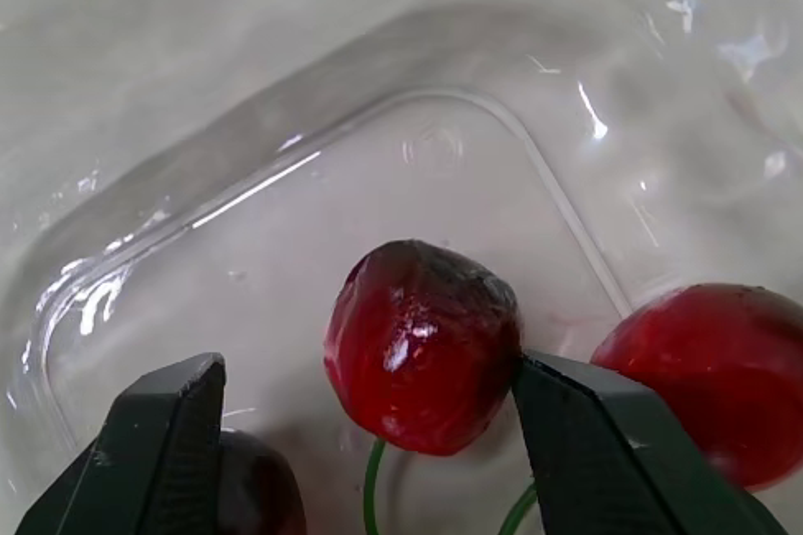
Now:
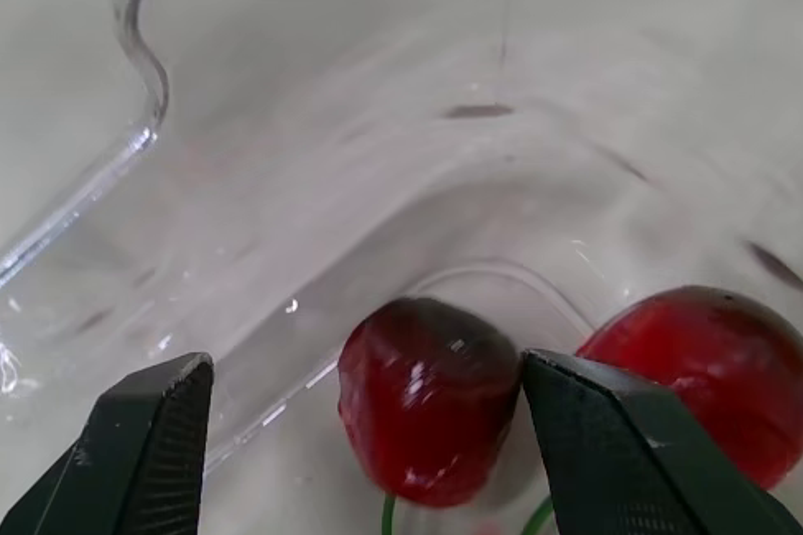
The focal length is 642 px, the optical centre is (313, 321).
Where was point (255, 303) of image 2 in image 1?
[222, 89]
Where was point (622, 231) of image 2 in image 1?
[607, 82]
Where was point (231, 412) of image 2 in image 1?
[176, 197]
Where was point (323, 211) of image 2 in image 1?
[310, 4]
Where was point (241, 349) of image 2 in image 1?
[197, 135]
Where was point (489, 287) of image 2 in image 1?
[462, 115]
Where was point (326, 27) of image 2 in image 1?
out of view
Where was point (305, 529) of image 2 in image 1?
[229, 324]
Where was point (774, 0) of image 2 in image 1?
out of view
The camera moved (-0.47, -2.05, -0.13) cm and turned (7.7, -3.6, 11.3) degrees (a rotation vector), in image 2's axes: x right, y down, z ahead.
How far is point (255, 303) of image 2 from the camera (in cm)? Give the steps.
Match in image 1: (222, 89)
Lens distortion: small
Without the rotation = (222, 89) rotated by (-7.7, 3.6, -11.3) degrees = (232, 201)
Disparity in y = 201 - 303 = -102 px
Pixels from centre = 201 - 321 = -120 px
Depth = (focal length * move down - pixels from centre * move ahead) / disparity = (642 * (-2.05) - (-120) * (-0.13)) / (-102) = (-1316.1 - 15.6) / (-102) = -1331.7 / (-102) = 13.1 cm
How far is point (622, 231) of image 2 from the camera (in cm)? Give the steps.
Match in image 1: (607, 82)
Lens distortion: small
Without the rotation = (607, 82) rotated by (-7.7, 3.6, -11.3) degrees = (598, 115)
Disparity in y = 115 - 231 = -116 px
Pixels from centre = 115 - 321 = -206 px
Depth = (focal length * move down - pixels from centre * move ahead) / disparity = (642 * (-2.05) - (-206) * (-0.13)) / (-116) = (-1316.1 - 26.78) / (-116) = -1342.88 / (-116) = 11.6 cm
